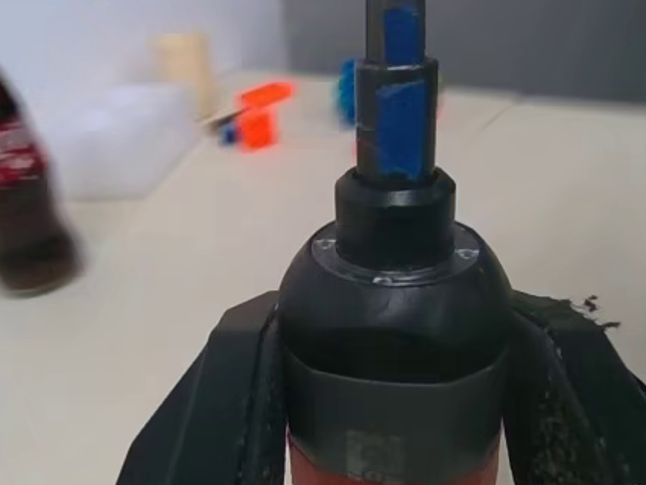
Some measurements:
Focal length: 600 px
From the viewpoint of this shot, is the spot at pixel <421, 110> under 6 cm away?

No.

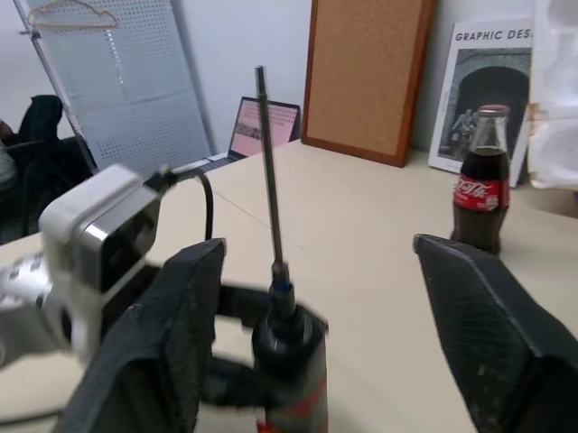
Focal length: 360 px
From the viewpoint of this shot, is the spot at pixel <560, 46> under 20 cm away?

No.

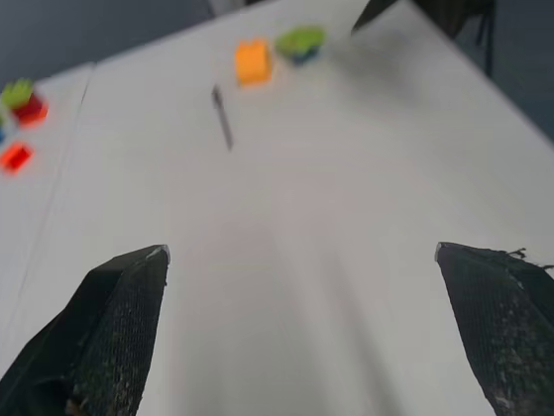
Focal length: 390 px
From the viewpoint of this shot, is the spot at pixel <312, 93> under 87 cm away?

Yes.

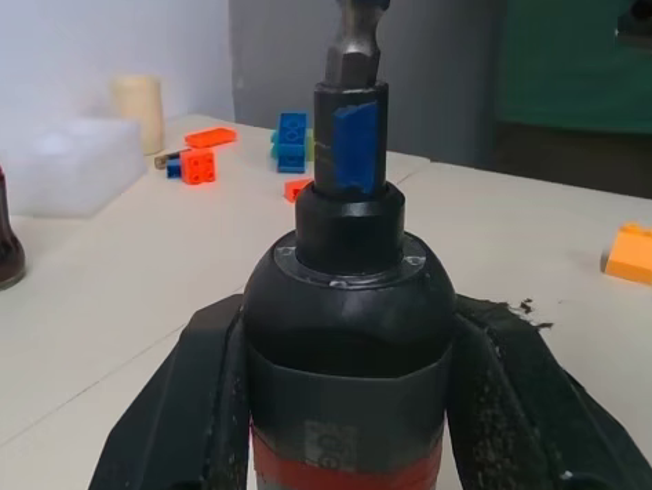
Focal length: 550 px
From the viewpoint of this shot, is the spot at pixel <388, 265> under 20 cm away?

Yes.

